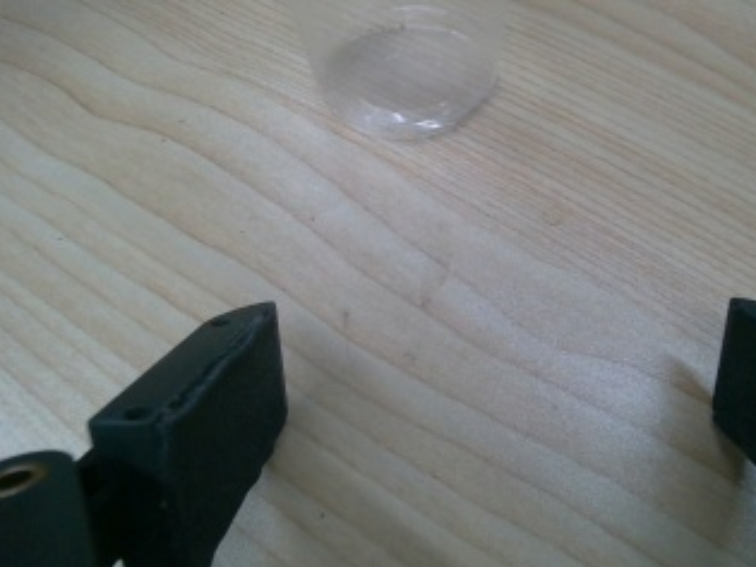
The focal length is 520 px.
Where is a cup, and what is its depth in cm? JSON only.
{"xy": [402, 54], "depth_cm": 14.9}
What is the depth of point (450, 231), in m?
0.12
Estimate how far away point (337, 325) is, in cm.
10.8
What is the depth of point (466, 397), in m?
0.10
